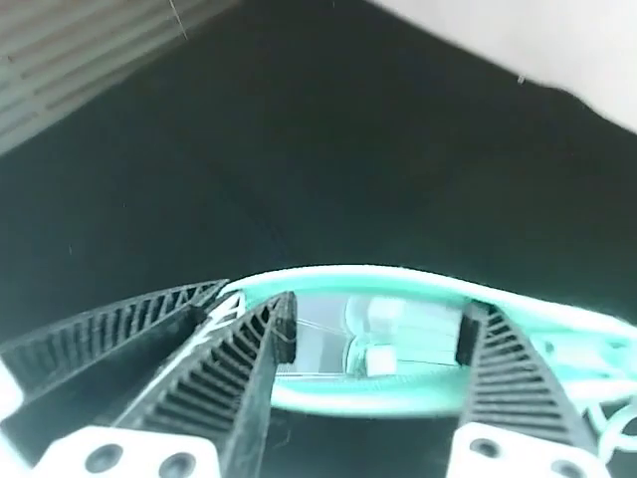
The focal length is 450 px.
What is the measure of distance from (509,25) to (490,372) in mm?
400

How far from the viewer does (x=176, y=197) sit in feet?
1.380

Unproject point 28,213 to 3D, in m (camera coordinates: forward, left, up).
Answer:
(0.439, 0.294, 0.025)

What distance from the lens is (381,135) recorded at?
422 millimetres

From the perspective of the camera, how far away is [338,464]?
0.298 metres

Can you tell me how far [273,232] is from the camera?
38.7 cm

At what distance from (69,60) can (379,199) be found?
1.264 ft

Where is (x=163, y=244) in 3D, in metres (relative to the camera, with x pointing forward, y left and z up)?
(0.396, 0.146, -0.004)

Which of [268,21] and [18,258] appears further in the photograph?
[268,21]

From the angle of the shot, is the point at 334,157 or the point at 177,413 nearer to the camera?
the point at 177,413

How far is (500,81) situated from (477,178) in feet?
0.408

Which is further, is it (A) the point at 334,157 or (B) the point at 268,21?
(B) the point at 268,21

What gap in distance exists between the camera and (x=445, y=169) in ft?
1.288

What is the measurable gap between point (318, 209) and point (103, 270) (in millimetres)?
195

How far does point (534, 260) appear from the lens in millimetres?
342

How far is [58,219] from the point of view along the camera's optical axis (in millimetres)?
430

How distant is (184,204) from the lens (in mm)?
415

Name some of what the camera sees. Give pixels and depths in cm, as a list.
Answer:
- pale ribbed panel [91,51]: 50.9 cm
